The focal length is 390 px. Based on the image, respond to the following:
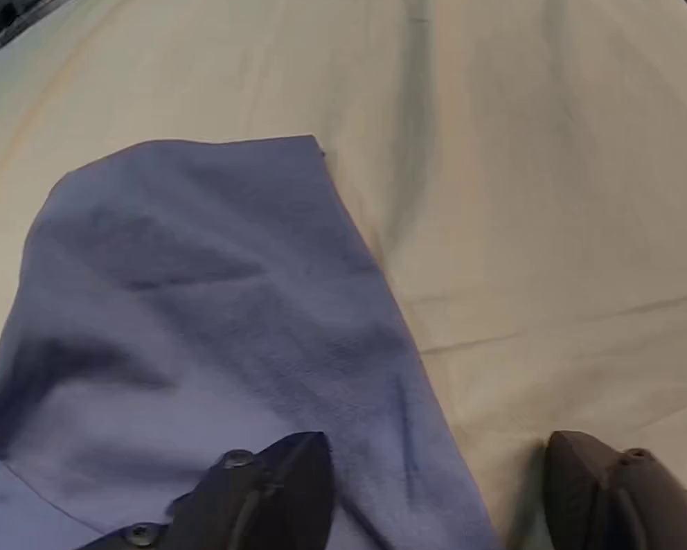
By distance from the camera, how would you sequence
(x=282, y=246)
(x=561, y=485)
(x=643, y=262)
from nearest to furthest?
(x=561, y=485)
(x=643, y=262)
(x=282, y=246)

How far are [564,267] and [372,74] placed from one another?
127mm

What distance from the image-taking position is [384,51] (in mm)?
181

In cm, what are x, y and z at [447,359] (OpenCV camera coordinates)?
(2.9, 2.4, 10.8)

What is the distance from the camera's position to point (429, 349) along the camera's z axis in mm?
112

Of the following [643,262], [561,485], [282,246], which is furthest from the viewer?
[282,246]

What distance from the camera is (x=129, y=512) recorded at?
11.6 cm

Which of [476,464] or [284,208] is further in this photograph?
[284,208]

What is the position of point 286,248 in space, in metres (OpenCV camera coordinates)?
(-0.021, -0.009, 0.141)

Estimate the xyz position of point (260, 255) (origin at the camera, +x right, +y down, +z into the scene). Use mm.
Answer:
(-30, -7, 142)

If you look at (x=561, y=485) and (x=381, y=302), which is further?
(x=381, y=302)

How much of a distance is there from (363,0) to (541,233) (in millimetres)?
199

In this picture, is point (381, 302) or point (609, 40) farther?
point (609, 40)

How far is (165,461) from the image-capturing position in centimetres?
11.9

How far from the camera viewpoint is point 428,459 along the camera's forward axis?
0.324 ft

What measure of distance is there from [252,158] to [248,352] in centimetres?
8.1

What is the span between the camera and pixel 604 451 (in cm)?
7.4

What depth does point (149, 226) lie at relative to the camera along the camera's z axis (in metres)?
0.156

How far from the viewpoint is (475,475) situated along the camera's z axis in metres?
0.096

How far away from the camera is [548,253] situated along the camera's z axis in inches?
4.46

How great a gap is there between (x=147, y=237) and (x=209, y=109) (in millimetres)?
78

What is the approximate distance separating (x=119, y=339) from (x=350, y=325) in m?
0.091

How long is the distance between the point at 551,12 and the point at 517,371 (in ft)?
0.693
